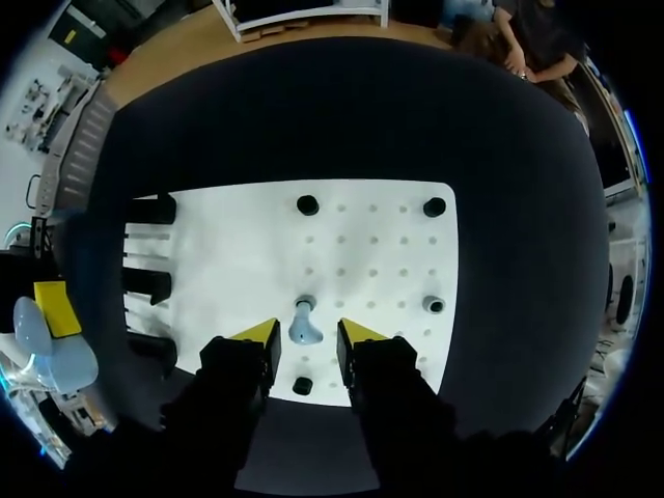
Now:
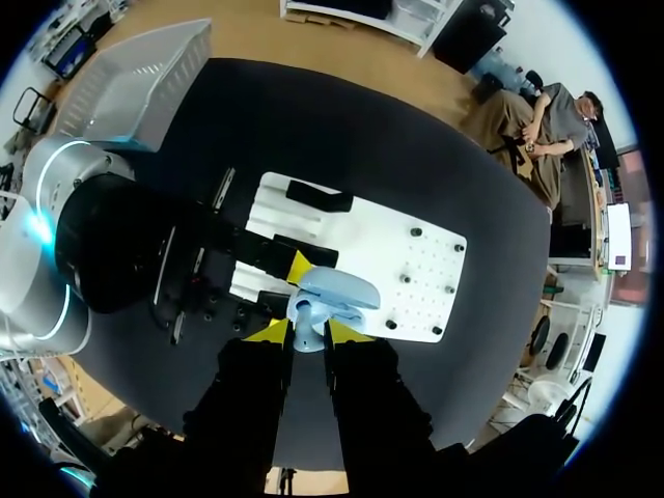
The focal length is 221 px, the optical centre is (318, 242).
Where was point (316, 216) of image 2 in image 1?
[165, 232]
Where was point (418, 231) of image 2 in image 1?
[311, 203]
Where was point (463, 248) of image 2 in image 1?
[446, 205]
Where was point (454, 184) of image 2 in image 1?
[392, 98]
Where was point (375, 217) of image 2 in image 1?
[230, 204]
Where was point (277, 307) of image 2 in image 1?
[140, 352]
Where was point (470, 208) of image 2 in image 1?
[442, 127]
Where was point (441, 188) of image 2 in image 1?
[363, 113]
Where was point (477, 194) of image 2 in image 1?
[450, 103]
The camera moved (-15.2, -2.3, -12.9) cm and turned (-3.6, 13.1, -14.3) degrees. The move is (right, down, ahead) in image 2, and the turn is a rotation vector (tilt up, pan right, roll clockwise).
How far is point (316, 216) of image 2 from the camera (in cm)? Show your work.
Match in image 1: (165, 232)
Lens distortion: too large to triangulate
Estimated depth ≈ 24.9 cm
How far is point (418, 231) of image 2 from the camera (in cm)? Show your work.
Match in image 1: (311, 203)
Lens distortion: too large to triangulate
Estimated depth ≈ 25.6 cm
